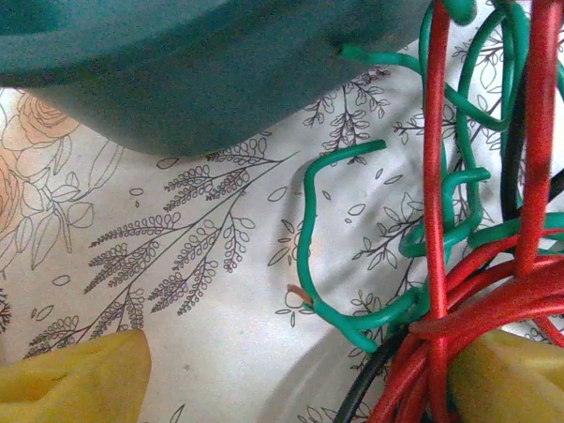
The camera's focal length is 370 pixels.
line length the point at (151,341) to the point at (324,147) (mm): 75
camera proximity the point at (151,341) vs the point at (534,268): point at (534,268)
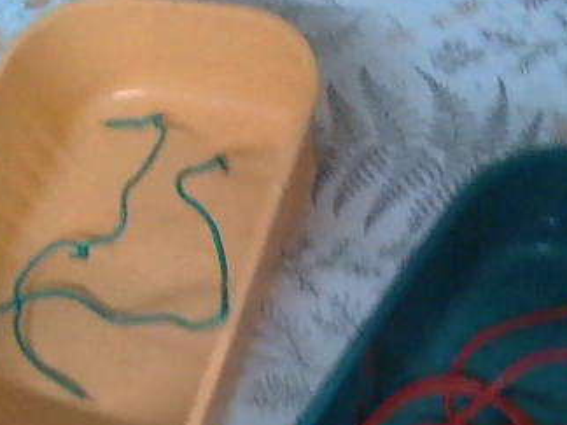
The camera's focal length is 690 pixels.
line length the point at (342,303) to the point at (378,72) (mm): 135
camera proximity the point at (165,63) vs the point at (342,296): point at (342,296)
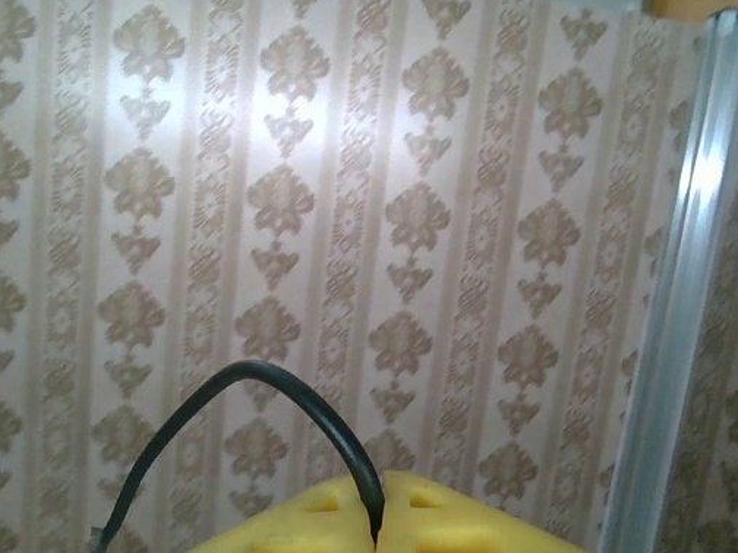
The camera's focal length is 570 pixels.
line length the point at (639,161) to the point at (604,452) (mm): 324
